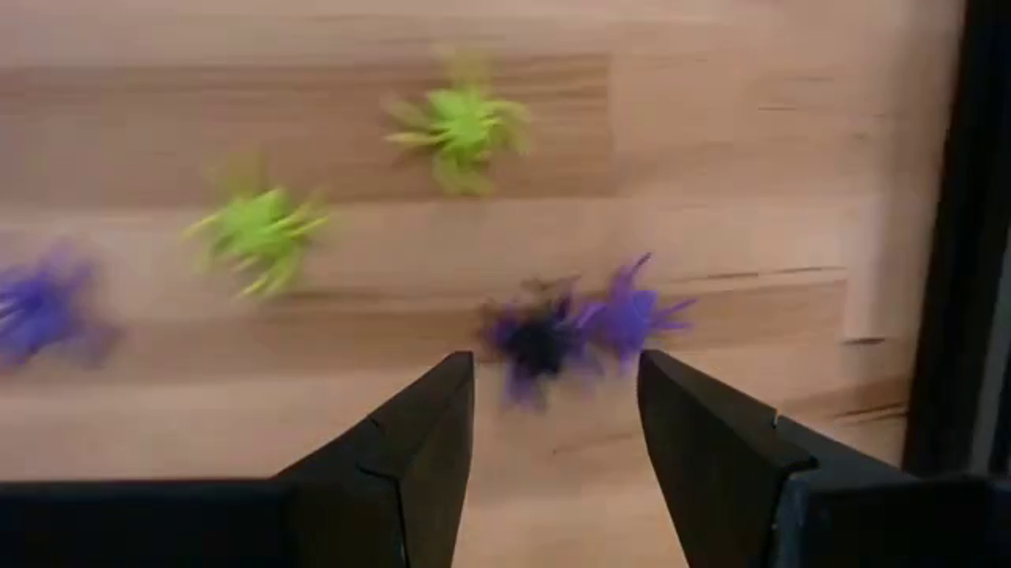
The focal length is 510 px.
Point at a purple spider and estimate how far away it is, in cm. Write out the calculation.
Location: (43, 322)
Endpoints: (43, 260), (53, 343)
Size in pixels = √((53 - 43)² + (343 - 260)²) = 84 px
True size ≈ 2.1 cm
Depth = focal length × true size / size in pixels = 510 × 2.1 / 84 = 12.8 cm
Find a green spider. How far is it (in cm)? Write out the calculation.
Location: (261, 227)
Endpoints: (227, 205), (298, 269)
Size in pixels = √((298 - 227)² + (269 - 205)²) = 96 px
True size ≈ 2.2 cm
Depth = focal length × true size / size in pixels = 510 × 2.2 / 96 = 11.7 cm
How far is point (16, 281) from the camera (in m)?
0.121
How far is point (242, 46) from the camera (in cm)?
11.8
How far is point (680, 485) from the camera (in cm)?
8.5
